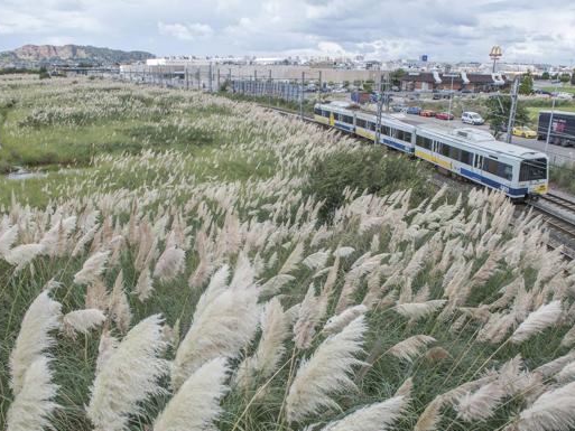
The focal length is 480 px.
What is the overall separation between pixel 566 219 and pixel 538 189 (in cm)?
222

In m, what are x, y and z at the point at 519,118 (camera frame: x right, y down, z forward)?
(15.97, -6.71, 33.39)

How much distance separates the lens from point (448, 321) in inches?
172

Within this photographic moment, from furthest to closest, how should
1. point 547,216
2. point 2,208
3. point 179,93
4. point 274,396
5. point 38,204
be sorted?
point 179,93 > point 547,216 > point 38,204 > point 2,208 > point 274,396

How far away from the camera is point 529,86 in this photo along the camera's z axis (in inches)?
2173

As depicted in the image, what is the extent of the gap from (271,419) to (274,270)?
226 centimetres

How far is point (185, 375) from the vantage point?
6.39ft

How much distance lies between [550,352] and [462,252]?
4.93ft

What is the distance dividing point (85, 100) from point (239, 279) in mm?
35892

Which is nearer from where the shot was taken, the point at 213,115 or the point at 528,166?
the point at 528,166

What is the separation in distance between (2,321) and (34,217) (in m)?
2.54

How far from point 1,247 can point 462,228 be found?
18.6 ft

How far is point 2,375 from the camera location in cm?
258

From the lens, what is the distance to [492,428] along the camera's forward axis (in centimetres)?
292

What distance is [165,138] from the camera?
21.2m

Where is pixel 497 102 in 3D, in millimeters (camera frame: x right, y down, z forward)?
(13763, -7434, 31834)

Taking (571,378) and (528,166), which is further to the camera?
(528,166)

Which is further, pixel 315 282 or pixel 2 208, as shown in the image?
pixel 2 208

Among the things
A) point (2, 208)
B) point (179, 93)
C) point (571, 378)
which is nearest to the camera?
point (571, 378)

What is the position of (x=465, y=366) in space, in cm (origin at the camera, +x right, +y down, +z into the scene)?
(125, 106, 340)

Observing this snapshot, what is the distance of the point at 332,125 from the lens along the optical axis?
3447 centimetres

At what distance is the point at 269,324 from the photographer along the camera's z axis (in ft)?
6.67

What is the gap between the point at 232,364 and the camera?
2977 mm
